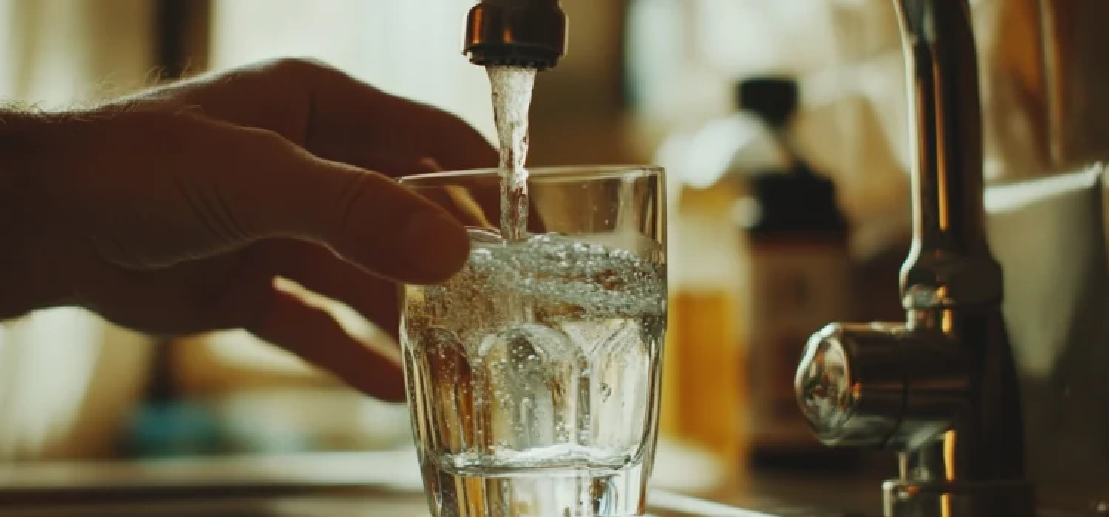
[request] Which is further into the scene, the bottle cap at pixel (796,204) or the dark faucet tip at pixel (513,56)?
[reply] The bottle cap
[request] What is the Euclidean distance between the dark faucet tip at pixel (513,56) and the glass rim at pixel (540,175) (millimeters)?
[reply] 54 millimeters
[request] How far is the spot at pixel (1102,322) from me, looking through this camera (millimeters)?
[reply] 672 millimeters
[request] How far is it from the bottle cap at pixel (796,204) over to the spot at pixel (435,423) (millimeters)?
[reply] 329 millimeters
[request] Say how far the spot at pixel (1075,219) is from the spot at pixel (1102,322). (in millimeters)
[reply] 40 millimeters
